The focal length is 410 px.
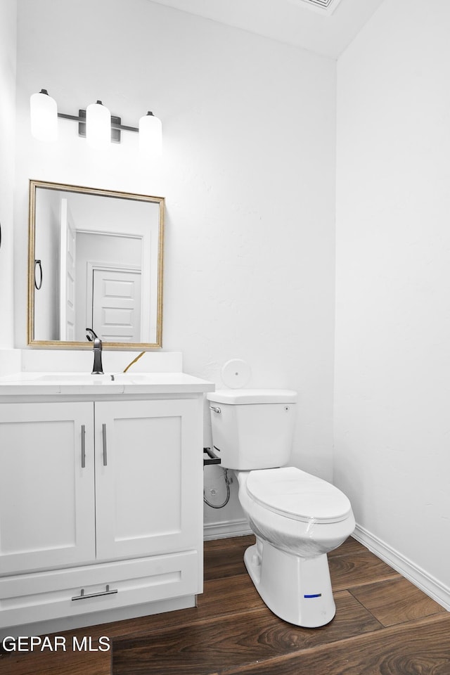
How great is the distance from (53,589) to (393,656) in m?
1.07

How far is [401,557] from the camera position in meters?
1.70

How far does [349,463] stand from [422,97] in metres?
1.68

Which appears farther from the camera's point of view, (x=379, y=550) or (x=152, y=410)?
(x=379, y=550)

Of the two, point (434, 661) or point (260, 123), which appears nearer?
point (434, 661)

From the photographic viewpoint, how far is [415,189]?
168cm

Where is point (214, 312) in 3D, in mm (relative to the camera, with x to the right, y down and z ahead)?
(-50, -123, 1996)

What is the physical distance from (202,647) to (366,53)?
2581 mm

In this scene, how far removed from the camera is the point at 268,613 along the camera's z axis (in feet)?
4.72

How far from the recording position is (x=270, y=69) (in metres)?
2.10

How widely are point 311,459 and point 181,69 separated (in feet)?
6.74

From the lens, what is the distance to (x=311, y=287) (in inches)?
86.0

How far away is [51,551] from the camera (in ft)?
4.17

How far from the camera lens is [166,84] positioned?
1.92 m

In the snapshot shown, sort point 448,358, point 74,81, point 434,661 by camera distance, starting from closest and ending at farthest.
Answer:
point 434,661
point 448,358
point 74,81

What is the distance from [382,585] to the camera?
1618 mm

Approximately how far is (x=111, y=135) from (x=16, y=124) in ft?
1.26

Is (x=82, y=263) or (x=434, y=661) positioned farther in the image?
(x=82, y=263)

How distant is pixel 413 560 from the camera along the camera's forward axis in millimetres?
1643

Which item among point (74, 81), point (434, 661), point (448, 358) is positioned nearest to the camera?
point (434, 661)

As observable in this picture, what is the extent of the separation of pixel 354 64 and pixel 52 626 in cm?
275

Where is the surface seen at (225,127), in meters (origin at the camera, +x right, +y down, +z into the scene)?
(0.00, -1.04, 2.02)

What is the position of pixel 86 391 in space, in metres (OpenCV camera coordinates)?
(-0.44, 0.17, 1.29)
